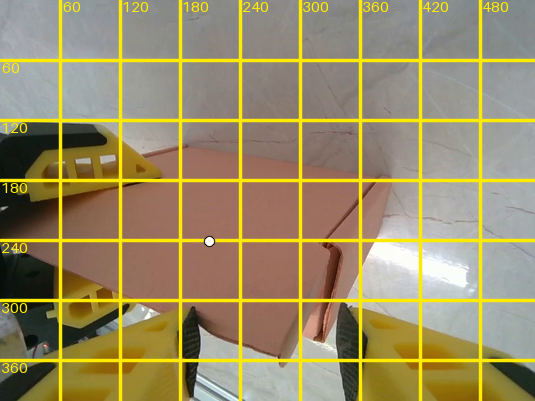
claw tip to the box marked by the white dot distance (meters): 0.040
